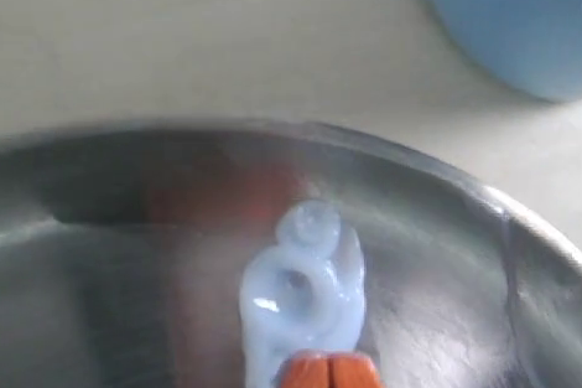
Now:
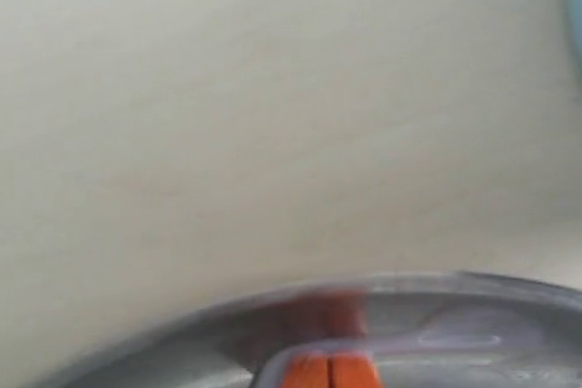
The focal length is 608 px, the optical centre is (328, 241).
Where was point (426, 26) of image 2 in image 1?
out of view
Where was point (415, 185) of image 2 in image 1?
[274, 58]
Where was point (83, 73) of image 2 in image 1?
out of view
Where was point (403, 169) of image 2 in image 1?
[263, 42]
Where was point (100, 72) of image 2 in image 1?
out of view
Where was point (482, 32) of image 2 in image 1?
out of view
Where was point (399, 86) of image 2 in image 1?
out of view
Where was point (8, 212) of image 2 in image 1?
out of view
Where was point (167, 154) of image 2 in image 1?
out of view
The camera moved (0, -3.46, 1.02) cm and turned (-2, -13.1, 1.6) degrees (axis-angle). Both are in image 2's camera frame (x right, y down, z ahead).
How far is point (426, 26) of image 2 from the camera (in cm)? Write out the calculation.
In image 1: out of view, so can't triangulate
Estimated depth ≈ 12.4 cm
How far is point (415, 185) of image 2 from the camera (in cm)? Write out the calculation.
In image 1: (274, 58)
Lens distortion: small
Without the rotation = (274, 58) rotated by (2, 13.1, -1.6) degrees = (408, 33)
Disparity in y = 33 − 185 = -152 px
Pixels from centre = 33 − 241 = -208 px
Depth = (focal length × move down − pixels from centre × move ahead) / disparity = (608 × (-3.46) − (-208) × 1.02) / (-152) = (-2103.68 − (-212.16)) / (-152) = -1891.52 / (-152) = 12.4 cm
